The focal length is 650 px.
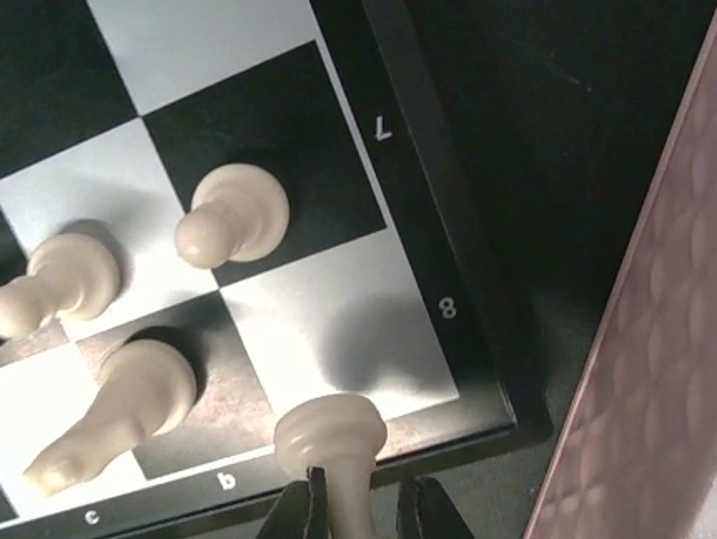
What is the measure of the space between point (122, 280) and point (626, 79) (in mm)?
94

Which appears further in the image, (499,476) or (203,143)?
(499,476)

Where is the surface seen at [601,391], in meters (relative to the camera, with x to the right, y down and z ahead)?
(0.043, 0.022, 0.116)

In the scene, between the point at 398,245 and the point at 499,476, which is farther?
the point at 499,476

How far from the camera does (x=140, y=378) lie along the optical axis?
109 millimetres

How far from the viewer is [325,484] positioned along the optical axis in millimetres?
89

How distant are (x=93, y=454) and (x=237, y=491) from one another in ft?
0.123

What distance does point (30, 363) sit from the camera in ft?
0.399

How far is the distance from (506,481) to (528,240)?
5.2 centimetres

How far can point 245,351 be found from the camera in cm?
11.6

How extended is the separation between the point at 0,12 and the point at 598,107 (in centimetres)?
10.0

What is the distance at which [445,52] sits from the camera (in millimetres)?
113

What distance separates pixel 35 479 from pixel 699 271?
9.9cm

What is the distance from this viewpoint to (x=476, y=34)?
0.112 metres

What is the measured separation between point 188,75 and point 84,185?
2.7cm

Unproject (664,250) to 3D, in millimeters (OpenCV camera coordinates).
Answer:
(48, -3, 104)

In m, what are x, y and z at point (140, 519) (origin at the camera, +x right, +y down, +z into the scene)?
(-0.044, 0.051, 0.130)

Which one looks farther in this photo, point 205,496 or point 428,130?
point 205,496

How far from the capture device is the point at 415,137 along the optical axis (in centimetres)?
10.3

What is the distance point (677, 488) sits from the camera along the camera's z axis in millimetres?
82

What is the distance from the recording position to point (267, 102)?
0.103 meters
